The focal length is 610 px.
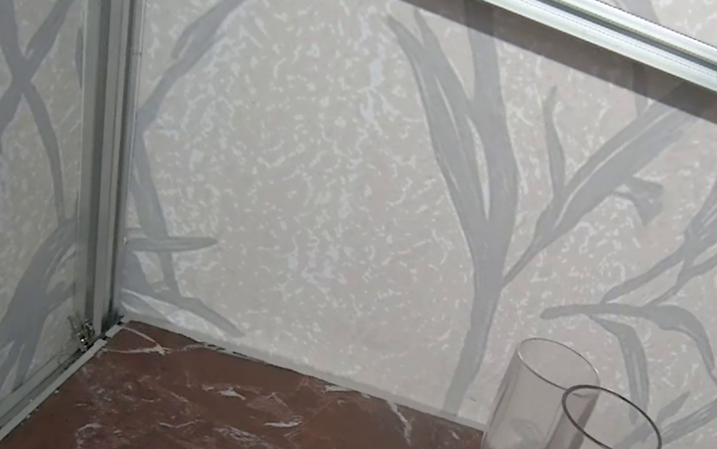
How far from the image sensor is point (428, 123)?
59.2 centimetres

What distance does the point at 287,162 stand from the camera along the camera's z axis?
2.056ft

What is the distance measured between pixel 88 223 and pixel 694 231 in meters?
0.595

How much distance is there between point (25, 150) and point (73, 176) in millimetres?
69

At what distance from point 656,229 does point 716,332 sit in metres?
0.133

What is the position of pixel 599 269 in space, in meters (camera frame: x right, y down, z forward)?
(0.249, 0.044, 0.600)

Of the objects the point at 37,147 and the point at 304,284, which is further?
the point at 304,284

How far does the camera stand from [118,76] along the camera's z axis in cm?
59.6

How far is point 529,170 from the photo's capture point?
0.587 meters

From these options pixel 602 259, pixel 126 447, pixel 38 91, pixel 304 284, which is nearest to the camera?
pixel 126 447

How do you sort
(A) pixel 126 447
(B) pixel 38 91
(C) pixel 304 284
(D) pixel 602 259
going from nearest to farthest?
(A) pixel 126 447 → (B) pixel 38 91 → (D) pixel 602 259 → (C) pixel 304 284

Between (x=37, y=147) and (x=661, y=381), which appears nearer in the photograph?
(x=37, y=147)

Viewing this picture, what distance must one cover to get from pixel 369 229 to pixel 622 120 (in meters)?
0.262

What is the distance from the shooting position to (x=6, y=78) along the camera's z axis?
0.512m

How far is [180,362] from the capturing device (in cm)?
61.5

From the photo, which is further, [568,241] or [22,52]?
[568,241]

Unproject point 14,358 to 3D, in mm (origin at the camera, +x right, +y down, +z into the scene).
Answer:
(-309, 120, 596)

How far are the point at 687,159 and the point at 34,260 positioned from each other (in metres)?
0.606

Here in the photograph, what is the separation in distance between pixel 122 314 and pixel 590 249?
0.505 m

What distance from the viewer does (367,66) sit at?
0.587 meters

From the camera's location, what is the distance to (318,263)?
2.140ft

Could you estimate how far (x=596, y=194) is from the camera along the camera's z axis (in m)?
0.580

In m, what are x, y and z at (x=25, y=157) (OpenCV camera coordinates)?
(-0.265, -0.045, 0.554)
